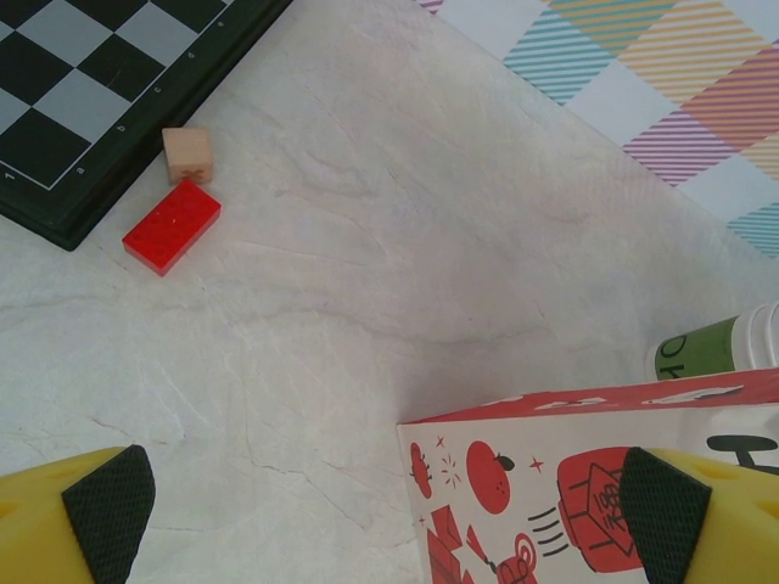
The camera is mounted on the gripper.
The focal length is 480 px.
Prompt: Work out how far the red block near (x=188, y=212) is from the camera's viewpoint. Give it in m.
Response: 0.33 metres.

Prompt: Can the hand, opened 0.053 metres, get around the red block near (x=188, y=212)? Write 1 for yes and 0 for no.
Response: 1

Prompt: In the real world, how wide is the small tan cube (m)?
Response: Around 0.03 metres, I'd say.

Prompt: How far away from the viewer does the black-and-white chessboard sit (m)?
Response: It's about 0.31 metres away.

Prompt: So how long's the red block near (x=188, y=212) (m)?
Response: Somewhere around 0.06 metres.

